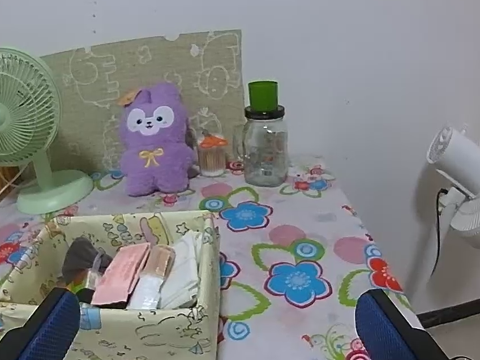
Which of the pink packet at <117, 282> or the green lid would a ball rolled straight from the camera at constant speed take longer to hit, if aimed at each in turn? the green lid
Measuring horizontal pixel position from the image's left edge, is the mint-green desk fan nearer to that edge than the green lid? yes
If the camera had to face away from the purple plush rabbit, which way would it rotate, left or right? right
If tape were laid horizontally from the left edge of the picture, which would it reach using less tape, the purple plush rabbit or the green lid? the purple plush rabbit
Which word wrongly describes where the mint-green desk fan is relative to the pink packet at <117, 282>, left or right? right
Tearing strips off a print of this image starting at its bottom, which of the pink packet at <117, 282> or the purple plush rabbit is torn away first? the pink packet
